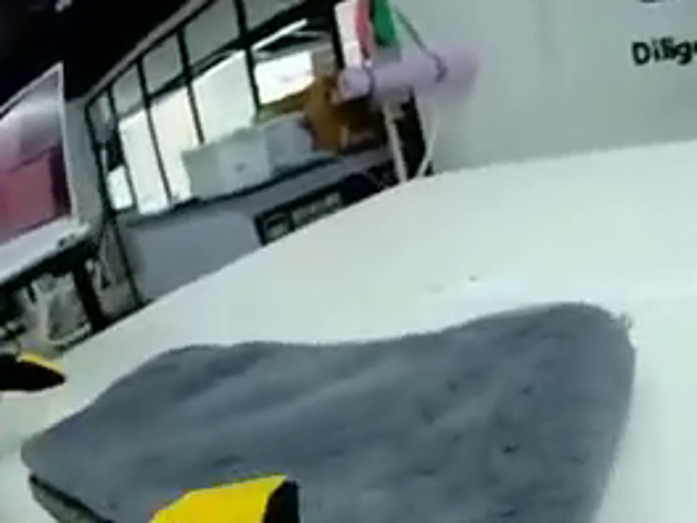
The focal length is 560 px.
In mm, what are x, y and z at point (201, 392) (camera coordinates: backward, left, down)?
(-313, 88, 74)

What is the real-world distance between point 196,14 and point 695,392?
5672 mm

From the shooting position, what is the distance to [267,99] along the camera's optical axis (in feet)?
15.325

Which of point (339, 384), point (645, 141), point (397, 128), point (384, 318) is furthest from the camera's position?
point (397, 128)

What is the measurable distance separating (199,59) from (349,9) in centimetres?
203.6

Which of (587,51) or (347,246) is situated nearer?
(347,246)

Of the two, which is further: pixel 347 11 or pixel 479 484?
pixel 347 11

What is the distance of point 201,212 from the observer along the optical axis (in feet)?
8.287

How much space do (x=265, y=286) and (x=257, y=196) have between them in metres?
1.748

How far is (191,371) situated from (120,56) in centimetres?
661.9

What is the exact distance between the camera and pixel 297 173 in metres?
2.581

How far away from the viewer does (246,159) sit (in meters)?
2.468

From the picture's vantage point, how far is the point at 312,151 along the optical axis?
297.2 centimetres

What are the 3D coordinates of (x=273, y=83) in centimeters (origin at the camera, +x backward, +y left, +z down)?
(-457.0, 69.6, -147.4)

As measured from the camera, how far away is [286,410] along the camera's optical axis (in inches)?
10.05

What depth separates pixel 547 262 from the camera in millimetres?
437

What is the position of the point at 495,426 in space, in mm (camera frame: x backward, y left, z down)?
(-188, -50, 59)

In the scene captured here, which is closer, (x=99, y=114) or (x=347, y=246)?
(x=347, y=246)

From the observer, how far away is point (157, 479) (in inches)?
9.38

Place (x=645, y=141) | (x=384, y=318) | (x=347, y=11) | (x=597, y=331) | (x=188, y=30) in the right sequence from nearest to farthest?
1. (x=597, y=331)
2. (x=384, y=318)
3. (x=645, y=141)
4. (x=347, y=11)
5. (x=188, y=30)

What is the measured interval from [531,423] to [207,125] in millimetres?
5532

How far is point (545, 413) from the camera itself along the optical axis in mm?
184

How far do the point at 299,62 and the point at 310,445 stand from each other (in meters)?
4.420
